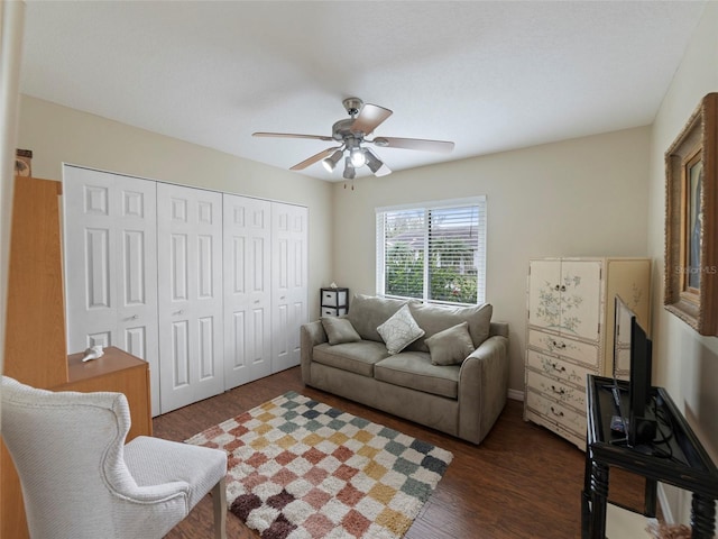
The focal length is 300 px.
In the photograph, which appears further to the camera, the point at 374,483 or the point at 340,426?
the point at 340,426

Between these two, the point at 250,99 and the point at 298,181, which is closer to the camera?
the point at 250,99

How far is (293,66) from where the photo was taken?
1806mm

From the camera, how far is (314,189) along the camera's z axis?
436 centimetres

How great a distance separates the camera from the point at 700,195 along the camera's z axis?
4.02 feet

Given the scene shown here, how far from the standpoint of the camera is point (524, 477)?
79.8 inches

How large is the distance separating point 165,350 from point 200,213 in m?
1.37

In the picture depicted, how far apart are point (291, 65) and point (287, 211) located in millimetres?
2295

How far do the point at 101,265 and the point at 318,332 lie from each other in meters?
2.05

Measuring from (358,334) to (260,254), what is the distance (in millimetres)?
1522

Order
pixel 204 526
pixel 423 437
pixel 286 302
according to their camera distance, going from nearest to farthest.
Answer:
pixel 204 526
pixel 423 437
pixel 286 302

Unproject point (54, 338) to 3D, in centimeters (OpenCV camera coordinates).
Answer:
(-151, 34, 151)

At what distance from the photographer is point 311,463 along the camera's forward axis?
2.16 meters

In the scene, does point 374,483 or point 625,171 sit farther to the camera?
point 625,171

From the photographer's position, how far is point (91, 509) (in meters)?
1.08

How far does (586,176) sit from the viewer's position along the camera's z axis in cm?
279

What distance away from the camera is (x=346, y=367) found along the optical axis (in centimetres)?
307

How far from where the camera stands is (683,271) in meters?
1.37

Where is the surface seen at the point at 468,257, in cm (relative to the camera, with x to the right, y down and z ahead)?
(126, -14, 350)

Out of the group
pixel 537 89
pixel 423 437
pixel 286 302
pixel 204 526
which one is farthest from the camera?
pixel 286 302

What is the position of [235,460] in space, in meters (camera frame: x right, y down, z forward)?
(-0.89, 1.37, 2.18)

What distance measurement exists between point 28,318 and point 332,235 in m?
3.52

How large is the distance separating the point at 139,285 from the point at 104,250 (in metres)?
0.39
